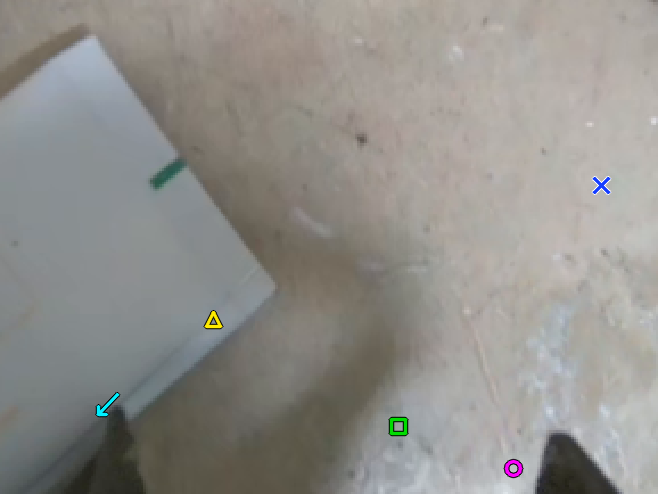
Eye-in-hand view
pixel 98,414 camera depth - 10.9 centimetres
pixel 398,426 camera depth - 12.8 centimetres
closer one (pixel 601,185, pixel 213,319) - pixel 213,319
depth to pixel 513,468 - 13.7 centimetres
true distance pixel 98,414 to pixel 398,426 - 5.3 centimetres
